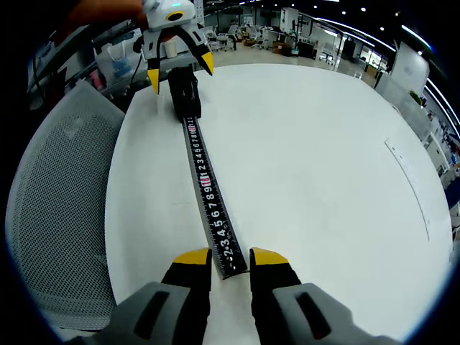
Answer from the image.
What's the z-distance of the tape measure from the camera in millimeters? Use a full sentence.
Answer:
The distance from the camera to the tape measure is 134mm.
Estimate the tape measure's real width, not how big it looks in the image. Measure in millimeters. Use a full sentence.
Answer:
The physical width of the tape measure comes out to 27mm.
